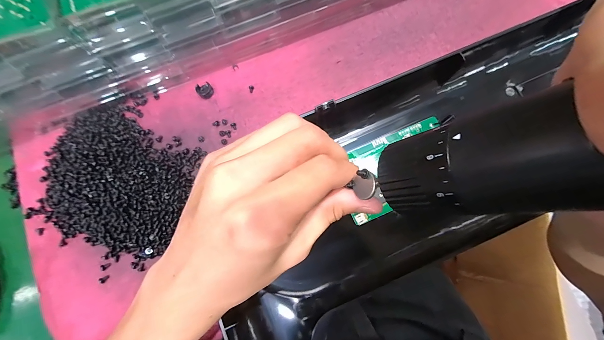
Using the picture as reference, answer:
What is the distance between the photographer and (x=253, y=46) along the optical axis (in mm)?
260

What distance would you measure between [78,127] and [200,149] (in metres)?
0.112

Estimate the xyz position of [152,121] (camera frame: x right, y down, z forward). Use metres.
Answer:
(-0.142, -0.046, 0.243)

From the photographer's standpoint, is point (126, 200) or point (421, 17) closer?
point (126, 200)

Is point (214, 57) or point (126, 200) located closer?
point (126, 200)

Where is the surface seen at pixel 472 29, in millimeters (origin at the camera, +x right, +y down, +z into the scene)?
(174, -143, 261)

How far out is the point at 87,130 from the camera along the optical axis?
0.231 metres

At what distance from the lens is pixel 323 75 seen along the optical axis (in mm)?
251

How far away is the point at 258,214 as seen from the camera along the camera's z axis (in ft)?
0.331

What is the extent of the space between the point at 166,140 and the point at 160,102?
0.041 m

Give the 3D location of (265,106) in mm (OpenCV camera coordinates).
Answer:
(-35, -61, 244)

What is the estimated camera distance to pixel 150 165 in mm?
226

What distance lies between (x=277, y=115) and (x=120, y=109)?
15.0 centimetres

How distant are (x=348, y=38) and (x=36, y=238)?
1.100ft

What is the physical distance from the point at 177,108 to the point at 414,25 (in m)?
0.252

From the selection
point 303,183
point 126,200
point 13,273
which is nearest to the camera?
point 303,183

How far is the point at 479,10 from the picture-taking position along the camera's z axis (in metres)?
0.262

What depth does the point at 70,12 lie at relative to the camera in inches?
7.32

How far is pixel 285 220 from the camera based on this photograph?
10.5 cm

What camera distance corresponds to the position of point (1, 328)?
0.731ft

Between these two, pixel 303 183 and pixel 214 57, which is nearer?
pixel 303 183

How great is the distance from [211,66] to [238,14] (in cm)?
5.4

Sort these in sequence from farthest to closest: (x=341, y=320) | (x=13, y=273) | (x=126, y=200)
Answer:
(x=341, y=320) → (x=13, y=273) → (x=126, y=200)
